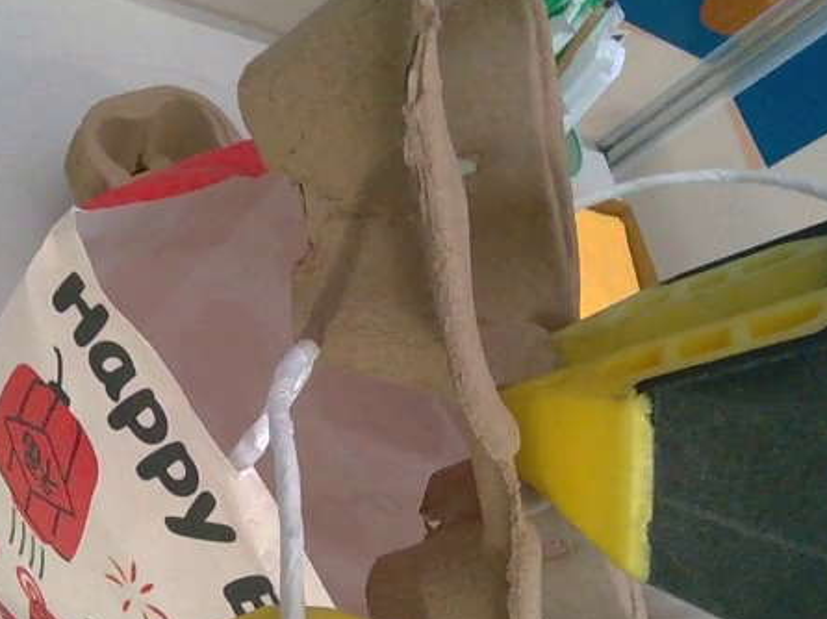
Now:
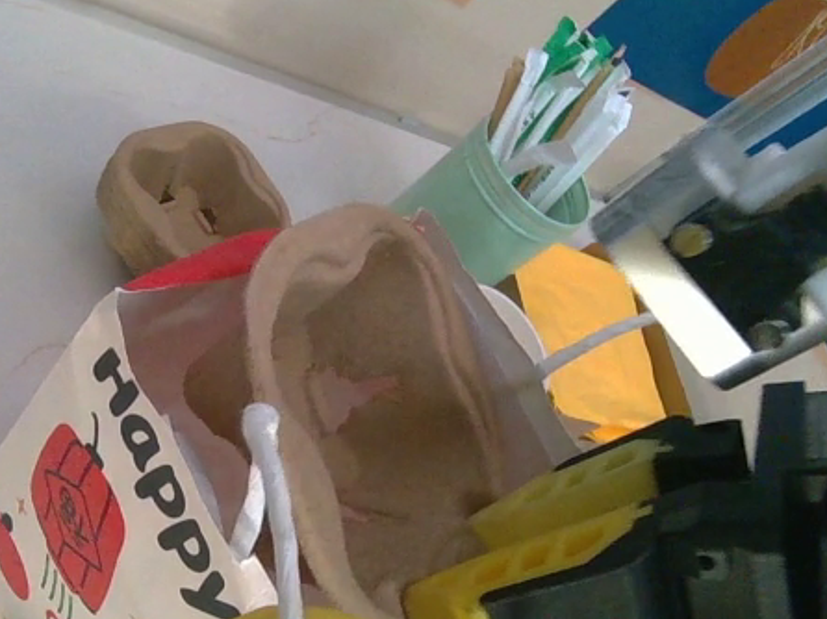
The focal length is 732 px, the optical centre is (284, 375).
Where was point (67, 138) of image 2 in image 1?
[33, 108]
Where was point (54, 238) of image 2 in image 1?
[25, 215]
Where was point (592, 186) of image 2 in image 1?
[586, 135]
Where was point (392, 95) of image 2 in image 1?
hidden
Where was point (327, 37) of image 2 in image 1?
out of view
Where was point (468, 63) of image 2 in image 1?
hidden
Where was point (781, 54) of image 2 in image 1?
out of view
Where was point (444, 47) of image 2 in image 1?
out of view
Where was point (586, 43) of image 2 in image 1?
out of view
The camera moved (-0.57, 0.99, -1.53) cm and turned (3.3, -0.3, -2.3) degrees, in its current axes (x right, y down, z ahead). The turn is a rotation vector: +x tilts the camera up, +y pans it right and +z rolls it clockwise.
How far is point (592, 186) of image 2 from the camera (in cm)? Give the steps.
In image 1: (586, 135)
Lens distortion: small
Without the rotation = (586, 135) rotated by (-3.3, 0.3, 2.3) degrees = (594, 193)
Shift in y = 193 − 186 = 7 px, too small to triangulate
Depth by eye ≈ 93.5 cm
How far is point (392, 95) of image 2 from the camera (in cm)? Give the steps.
In image 1: hidden, so can't triangulate
Depth by eye ≈ 74.6 cm
